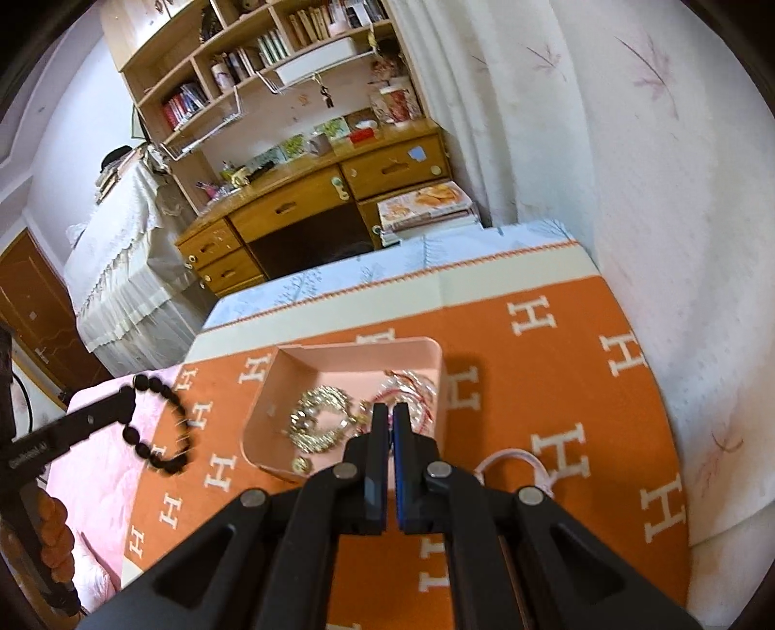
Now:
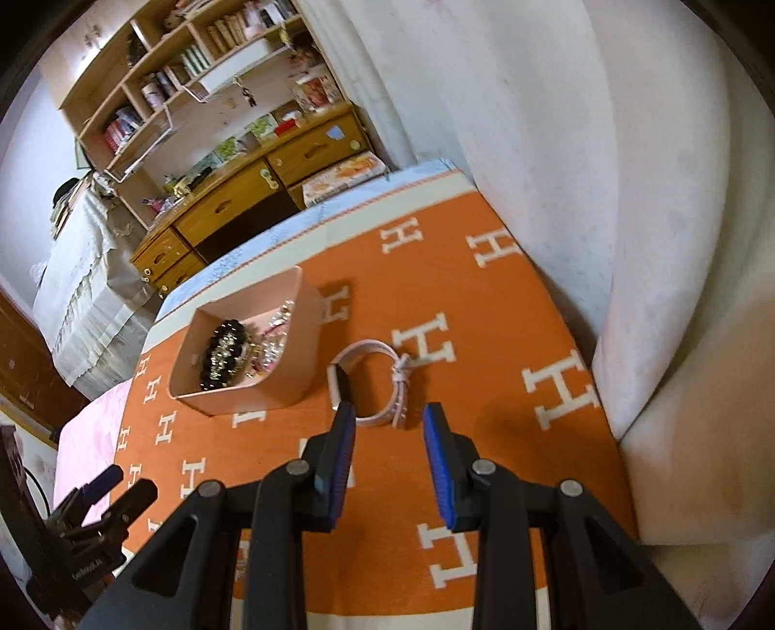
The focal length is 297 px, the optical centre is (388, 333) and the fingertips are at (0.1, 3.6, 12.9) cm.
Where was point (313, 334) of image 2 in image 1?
[440, 421]
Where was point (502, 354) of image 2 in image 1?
[628, 473]
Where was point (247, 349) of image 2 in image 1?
[347, 416]
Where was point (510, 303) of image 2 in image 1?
[638, 421]
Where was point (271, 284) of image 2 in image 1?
[393, 351]
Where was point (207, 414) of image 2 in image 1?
[287, 480]
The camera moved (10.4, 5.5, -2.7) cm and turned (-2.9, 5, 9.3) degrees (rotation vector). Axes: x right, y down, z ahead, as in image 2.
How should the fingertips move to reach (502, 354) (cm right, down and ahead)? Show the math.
Match in image 1: (628, 473)
Lens distortion: too large to triangulate
Estimated depth ≈ 20.1 cm
Right of the camera ≈ 8.1 cm
Down from the camera ≈ 1.5 cm
From the fingertips = (right, down, depth) - fingertips = (8.1, 1.5, 20.1) - (0.1, 3.6, 12.9) = (8.0, -2.1, 7.2) cm
Between the fingers? no
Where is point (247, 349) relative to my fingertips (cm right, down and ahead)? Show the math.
Match in image 1: (347, 416)
Lens distortion: too large to triangulate
Estimated depth ≈ 29.8 cm
Right of the camera ≈ -15.5 cm
Down from the camera ≈ 1.7 cm
From the fingertips = (right, down, depth) - fingertips = (-15.5, 1.7, 29.8) - (0.1, 3.6, 12.9) = (-15.6, -1.9, 16.9) cm
Between the fingers? no
